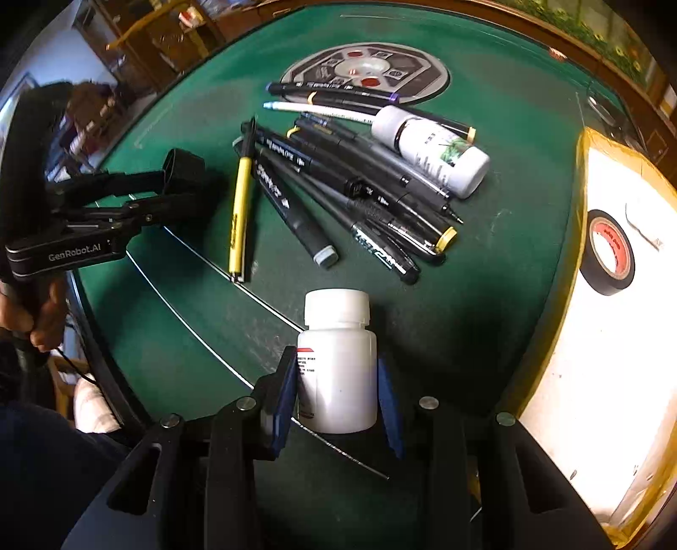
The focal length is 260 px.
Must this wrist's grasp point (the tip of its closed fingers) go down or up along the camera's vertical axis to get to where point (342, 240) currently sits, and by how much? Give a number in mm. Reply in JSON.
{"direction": "up", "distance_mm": 63}

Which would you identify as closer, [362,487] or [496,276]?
[362,487]

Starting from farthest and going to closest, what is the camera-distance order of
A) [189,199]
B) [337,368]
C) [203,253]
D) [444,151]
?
1. [203,253]
2. [189,199]
3. [444,151]
4. [337,368]

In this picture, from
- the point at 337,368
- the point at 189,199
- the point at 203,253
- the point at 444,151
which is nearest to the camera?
the point at 337,368

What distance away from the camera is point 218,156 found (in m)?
0.206

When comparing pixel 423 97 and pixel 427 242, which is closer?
pixel 427 242

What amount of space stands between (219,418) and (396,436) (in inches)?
2.16

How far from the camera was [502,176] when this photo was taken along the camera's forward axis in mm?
151

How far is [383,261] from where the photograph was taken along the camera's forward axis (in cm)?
14.1

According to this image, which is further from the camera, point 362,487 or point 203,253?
point 203,253

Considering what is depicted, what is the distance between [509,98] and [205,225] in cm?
32.2

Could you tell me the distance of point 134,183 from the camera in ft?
0.514

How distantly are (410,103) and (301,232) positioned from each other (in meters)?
0.162

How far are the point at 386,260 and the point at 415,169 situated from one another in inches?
2.73

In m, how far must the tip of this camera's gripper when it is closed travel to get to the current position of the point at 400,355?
0.032

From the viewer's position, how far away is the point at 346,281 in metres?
0.148

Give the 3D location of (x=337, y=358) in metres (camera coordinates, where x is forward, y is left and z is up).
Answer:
(0.095, 0.000, -0.028)

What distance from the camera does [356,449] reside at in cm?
12.0

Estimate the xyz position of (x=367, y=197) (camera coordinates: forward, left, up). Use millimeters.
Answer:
(151, -18, 53)

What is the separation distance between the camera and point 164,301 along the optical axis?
0.169 m

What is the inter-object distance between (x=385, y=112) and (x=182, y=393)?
23.7 cm

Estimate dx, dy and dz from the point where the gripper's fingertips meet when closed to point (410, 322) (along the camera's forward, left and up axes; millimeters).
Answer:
(6, -38, 16)

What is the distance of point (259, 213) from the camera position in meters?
0.174

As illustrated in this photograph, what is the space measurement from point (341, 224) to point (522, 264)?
0.117m

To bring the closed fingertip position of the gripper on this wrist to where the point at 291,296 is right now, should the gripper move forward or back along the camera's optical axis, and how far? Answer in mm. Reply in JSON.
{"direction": "forward", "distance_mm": 22}

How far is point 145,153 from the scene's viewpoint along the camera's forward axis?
253 mm

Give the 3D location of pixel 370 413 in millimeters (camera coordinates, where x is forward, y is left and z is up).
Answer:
(95, -13, -52)
